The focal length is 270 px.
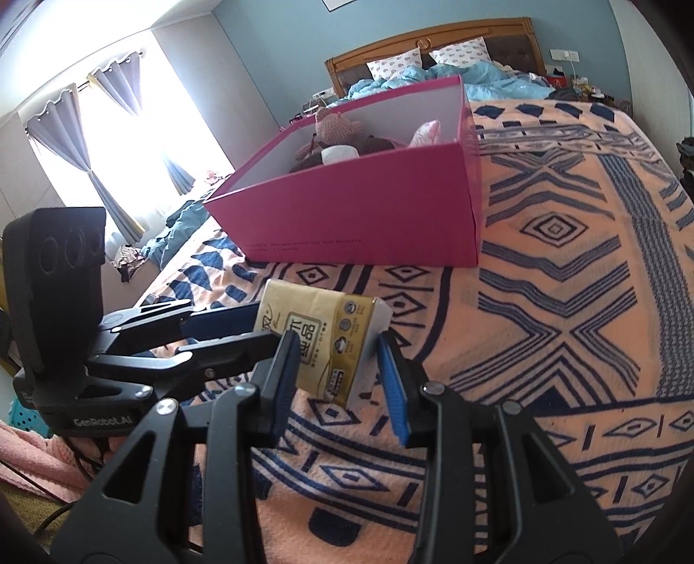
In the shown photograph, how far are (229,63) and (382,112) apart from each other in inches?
117.62

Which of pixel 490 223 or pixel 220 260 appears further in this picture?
pixel 220 260

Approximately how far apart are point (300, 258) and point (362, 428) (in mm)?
191

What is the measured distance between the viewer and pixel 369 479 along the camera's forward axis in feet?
0.394

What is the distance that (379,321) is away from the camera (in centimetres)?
11.9

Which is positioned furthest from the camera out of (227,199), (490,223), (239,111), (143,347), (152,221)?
(239,111)

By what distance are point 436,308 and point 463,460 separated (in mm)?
150

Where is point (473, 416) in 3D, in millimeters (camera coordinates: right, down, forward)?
(42, 44, 65)

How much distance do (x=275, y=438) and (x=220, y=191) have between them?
0.322 m

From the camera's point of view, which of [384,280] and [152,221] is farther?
[152,221]

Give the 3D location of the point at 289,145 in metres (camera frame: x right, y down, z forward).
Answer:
(-0.078, -0.212, 0.406)

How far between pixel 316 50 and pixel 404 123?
2.402 meters

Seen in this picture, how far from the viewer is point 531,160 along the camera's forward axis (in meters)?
0.243

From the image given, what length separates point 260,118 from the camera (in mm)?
2564

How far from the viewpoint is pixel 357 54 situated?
1.684 metres

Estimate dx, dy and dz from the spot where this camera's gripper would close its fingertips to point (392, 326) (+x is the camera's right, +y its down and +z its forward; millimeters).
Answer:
(42, 4, 67)

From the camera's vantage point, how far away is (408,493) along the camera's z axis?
0.344 ft

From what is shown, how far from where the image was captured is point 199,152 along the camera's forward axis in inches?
89.97

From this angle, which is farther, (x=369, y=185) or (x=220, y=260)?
(x=220, y=260)

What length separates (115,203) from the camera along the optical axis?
169.7 cm

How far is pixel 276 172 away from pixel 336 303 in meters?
0.329

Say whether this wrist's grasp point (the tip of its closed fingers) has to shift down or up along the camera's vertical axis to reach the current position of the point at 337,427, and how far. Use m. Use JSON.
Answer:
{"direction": "down", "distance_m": 0.067}

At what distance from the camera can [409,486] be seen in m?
0.108

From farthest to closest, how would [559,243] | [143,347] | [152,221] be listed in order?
[152,221] → [559,243] → [143,347]

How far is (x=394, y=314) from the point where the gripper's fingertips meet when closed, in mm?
86

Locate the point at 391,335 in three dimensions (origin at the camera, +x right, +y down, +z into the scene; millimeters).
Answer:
(24, 28, 113)

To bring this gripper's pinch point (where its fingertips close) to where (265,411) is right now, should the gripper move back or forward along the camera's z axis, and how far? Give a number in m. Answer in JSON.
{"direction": "back", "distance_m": 0.058}
